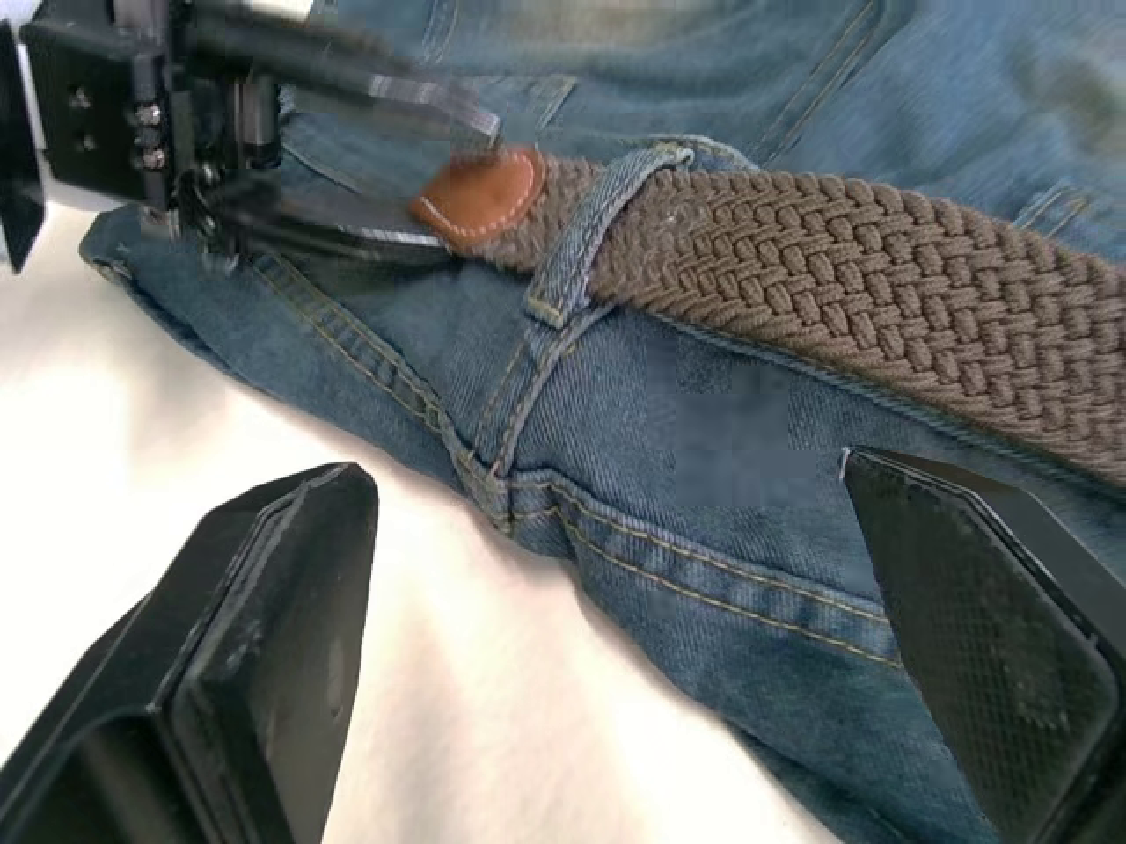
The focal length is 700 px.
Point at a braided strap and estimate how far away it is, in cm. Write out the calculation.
Pixel: (917, 294)
Opposite edges: (858, 375), (921, 196)
Span in pixels = √((921 - 858)² + (375 - 196)²) = 190 px
True span ≈ 3.9 cm
Depth = focal length × true span / span in pixels = 700 × 3.9 / 190 = 14.4 cm
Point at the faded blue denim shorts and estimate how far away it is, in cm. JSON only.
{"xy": [643, 449], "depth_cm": 15.8}
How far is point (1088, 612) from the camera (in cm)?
5.8
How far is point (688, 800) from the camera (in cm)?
13.6
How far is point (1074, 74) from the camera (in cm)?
18.5
